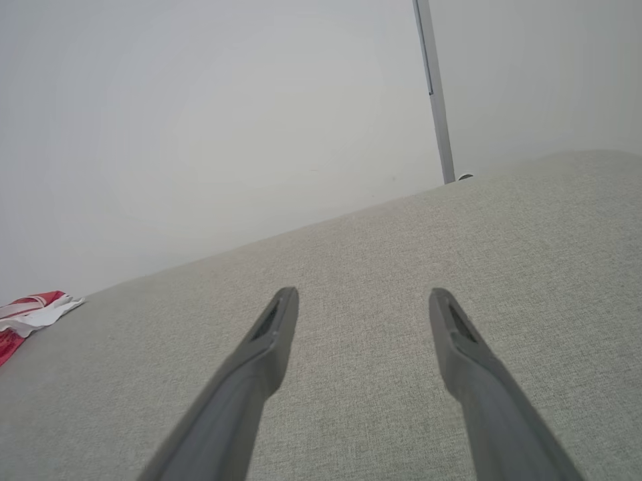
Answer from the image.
the surface at (164, 377) to the surface at (435, 31) dist (cm): 61.7
the surface at (168, 89) depth (from camera) (cm): 61.2
Euclidean the surface at (68, 97)–the surface at (278, 133) (cm): 37.6
